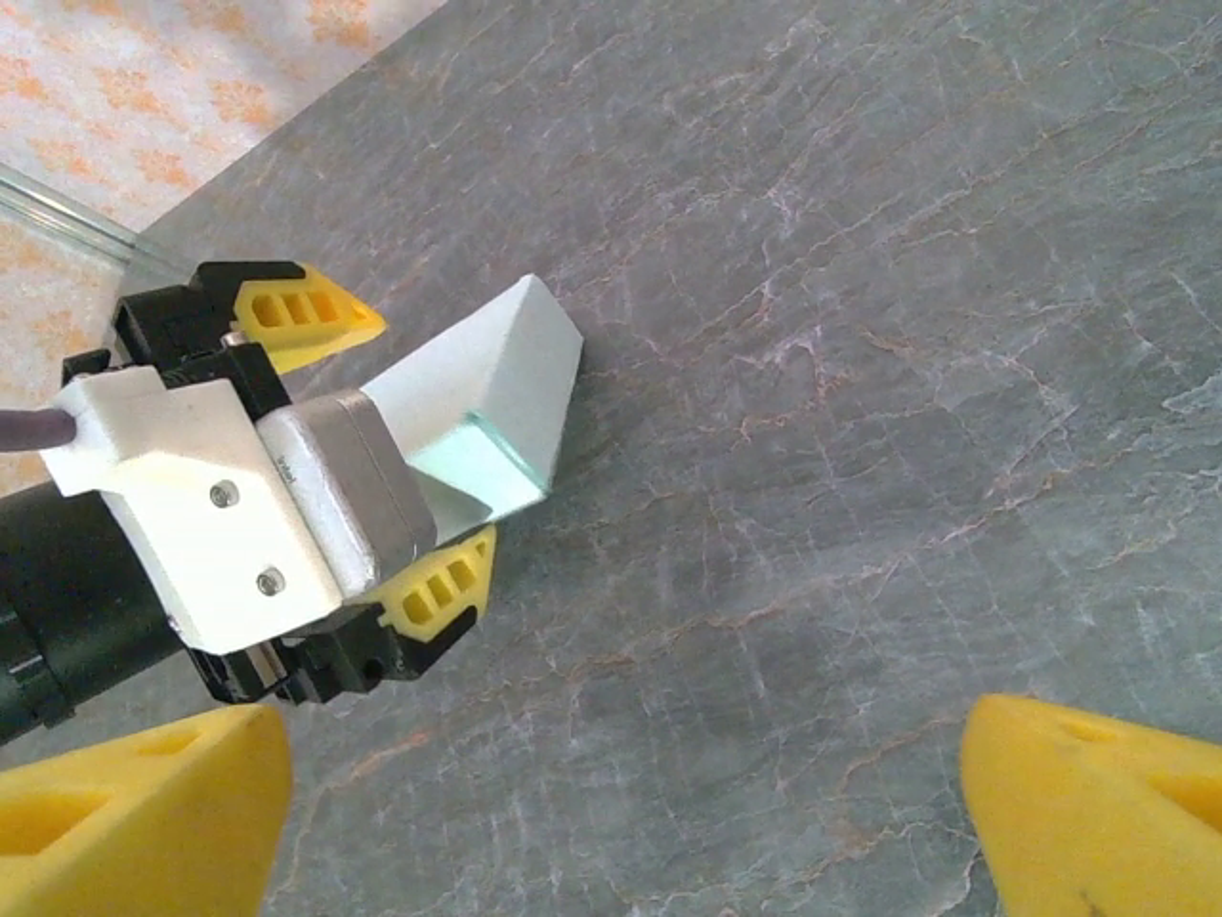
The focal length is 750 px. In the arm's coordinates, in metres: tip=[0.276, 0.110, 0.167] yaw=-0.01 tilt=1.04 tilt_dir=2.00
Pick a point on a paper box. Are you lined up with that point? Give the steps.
Paper box: at (506, 373)
Spot straight below the gripper: (947, 769)
Offset right in the picture: about -0.114 m
Offset up in the picture: about 0.136 m
Picture right, in the arm's axes = (cos(yaw), sin(yaw)) = (cos(-0.01), sin(-0.01)) = (1.000, -0.010)
Picture up, in the arm's axes = (-sin(yaw), cos(yaw)) = (0.010, 1.000)
Move = offset right * picture right + offset up * picture up = -0.114 * (1.000, -0.010) + 0.136 * (0.010, 1.000) = (-0.113, 0.137) m
New position = tip + move = (0.276, 0.110) + (-0.113, 0.137) = (0.163, 0.247) m
Distance to move = sqrt((-0.113)^2 + 0.137^2) = 0.178 m
Lined up (within 0.02 m)? 0.178 >= 0.02, so no
